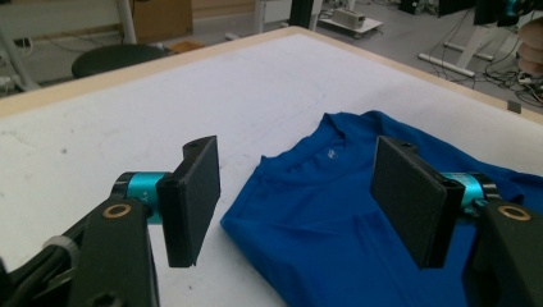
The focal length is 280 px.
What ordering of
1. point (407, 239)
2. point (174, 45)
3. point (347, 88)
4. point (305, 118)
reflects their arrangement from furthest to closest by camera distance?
point (174, 45) > point (347, 88) > point (305, 118) > point (407, 239)

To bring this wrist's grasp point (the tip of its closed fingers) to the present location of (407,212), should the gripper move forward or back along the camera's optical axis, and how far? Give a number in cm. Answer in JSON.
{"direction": "back", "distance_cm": 2.6}

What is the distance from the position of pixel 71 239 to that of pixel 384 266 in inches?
8.24

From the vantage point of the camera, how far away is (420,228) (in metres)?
0.080

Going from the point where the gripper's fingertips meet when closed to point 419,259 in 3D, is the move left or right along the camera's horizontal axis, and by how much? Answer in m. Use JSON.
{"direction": "right", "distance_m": 0.033}

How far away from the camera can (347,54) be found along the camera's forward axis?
0.559 metres

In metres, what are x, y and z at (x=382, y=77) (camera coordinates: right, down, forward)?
(0.195, -0.135, 0.490)

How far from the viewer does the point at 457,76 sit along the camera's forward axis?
2383mm

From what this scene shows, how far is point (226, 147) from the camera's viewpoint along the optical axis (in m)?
0.298

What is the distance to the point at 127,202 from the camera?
0.228 ft

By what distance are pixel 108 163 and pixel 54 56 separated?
2.088 meters

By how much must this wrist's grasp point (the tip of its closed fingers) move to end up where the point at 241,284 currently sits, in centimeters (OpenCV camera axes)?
(-3.1, 8.9, 7.9)

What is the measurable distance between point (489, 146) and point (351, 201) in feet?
0.799

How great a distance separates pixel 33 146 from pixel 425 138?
41.7 centimetres

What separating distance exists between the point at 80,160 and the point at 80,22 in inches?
63.97

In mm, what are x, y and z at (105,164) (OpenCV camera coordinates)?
(-156, 10, 260)

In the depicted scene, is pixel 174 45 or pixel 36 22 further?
pixel 174 45

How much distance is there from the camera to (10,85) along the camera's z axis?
144.4cm

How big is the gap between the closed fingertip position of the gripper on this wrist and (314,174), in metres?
0.169

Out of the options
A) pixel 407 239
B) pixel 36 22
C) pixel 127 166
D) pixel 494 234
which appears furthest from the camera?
pixel 36 22

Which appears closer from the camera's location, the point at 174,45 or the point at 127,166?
the point at 127,166

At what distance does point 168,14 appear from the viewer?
2147mm

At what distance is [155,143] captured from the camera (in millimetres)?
290

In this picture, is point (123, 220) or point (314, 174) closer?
point (123, 220)

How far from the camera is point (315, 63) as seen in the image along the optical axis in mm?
502

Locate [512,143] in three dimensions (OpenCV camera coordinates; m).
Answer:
(0.327, -0.013, 0.374)

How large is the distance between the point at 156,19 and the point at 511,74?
3.139 meters
